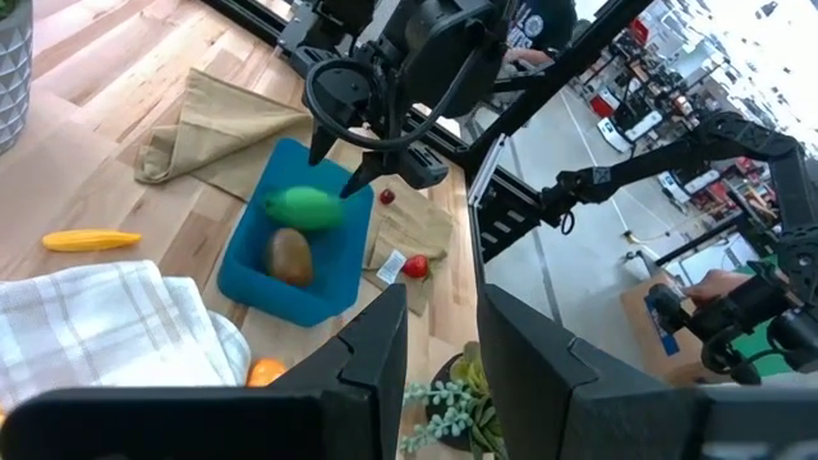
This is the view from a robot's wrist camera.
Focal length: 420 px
Operator: Guess how far the white cloth near (109, 325) is from the lens.
a) 11.7 inches
b) 6.0 inches
Robot: a)
Operator: Along the approach direction, how far must the gripper still advance to reach the brown round toy fruit near (288, 257)?
a) 41.5 inches
b) 26.4 inches
c) 16.8 inches
d) 10.7 inches
Robot: d)
Operator: Work out how far left or right the white cloth near (109, 325) is from the claw.
a) 9.1 inches right
b) 9.1 inches left
Robot: b)
